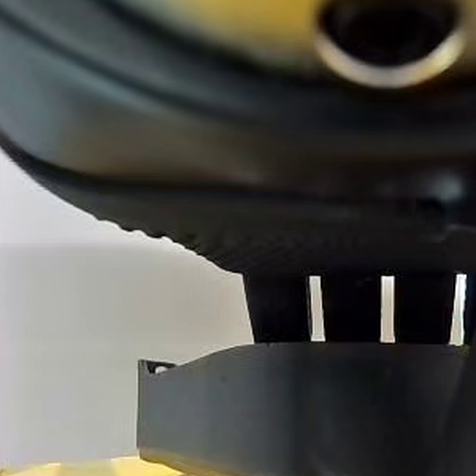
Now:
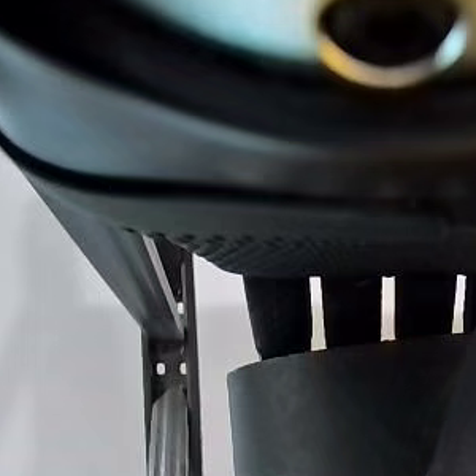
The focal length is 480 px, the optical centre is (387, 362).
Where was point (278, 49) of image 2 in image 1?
moved
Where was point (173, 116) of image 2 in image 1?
on the gripper
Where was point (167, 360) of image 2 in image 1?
out of view
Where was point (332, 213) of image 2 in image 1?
on the gripper
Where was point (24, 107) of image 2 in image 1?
on the gripper
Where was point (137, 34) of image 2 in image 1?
on the gripper
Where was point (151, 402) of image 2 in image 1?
out of view
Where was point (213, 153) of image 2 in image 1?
on the gripper
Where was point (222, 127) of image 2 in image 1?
on the gripper
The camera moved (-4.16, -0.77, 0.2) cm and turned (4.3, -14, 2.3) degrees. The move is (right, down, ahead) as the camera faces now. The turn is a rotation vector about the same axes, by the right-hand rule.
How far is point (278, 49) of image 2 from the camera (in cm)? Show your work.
Same point in image 1: it moved, so can't triangulate
Estimated depth ≈ 4.7 cm
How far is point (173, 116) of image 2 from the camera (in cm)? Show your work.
Same point in image 1: it moves with the camera, so can't triangulate
Estimated depth ≈ 4.9 cm
